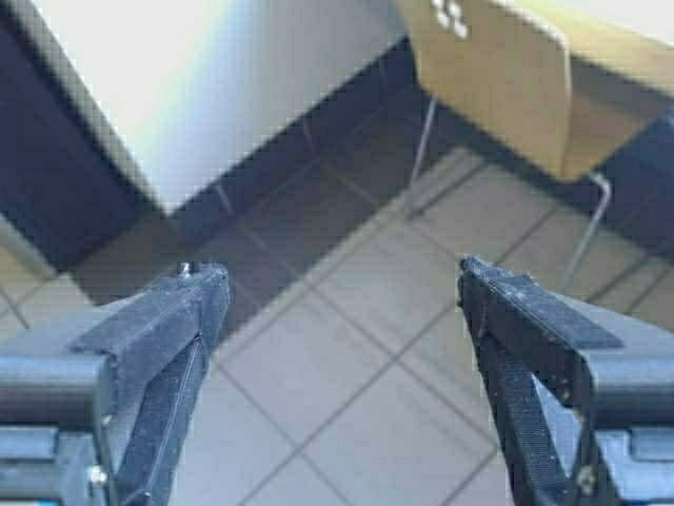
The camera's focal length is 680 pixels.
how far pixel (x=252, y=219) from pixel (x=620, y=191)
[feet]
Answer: 2.8 ft
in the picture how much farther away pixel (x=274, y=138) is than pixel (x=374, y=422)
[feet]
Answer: 0.8 ft
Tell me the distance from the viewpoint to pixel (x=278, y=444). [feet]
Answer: 4.4 ft
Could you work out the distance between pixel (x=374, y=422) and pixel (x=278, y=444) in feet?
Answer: 0.6 ft
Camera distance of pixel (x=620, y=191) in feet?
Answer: 5.0 ft
